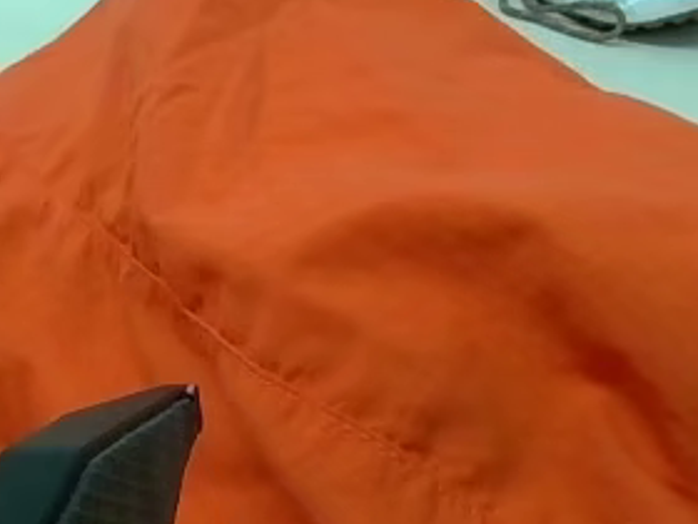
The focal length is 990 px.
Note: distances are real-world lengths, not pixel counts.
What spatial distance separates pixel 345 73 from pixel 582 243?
0.084 meters

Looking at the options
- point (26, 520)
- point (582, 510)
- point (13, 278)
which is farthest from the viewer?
point (13, 278)

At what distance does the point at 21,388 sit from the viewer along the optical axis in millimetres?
171

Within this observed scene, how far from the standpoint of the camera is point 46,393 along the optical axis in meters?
0.166

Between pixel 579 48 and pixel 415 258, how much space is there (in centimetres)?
31.9

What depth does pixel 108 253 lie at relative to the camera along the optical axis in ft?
0.621

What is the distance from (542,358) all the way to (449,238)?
0.025 m

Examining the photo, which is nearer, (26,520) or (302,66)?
(26,520)

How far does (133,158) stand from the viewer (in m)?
0.201

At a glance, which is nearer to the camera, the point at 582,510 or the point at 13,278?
the point at 582,510

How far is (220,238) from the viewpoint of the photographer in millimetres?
170

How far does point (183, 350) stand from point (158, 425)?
0.071 m

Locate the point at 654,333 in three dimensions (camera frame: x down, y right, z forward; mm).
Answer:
(11, 45, 142)

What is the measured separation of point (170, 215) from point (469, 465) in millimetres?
74

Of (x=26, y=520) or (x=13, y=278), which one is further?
(x=13, y=278)

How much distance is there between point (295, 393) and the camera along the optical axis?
155 mm

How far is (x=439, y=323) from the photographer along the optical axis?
0.507ft

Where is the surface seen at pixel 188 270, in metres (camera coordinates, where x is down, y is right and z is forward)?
(0.002, -0.027, 0.170)

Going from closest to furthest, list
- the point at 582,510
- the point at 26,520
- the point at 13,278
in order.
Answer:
the point at 26,520, the point at 582,510, the point at 13,278

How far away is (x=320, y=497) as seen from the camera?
143mm

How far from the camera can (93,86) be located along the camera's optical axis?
230 mm

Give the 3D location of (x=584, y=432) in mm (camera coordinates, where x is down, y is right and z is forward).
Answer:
(26, 35, 143)

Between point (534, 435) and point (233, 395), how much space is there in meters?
0.048
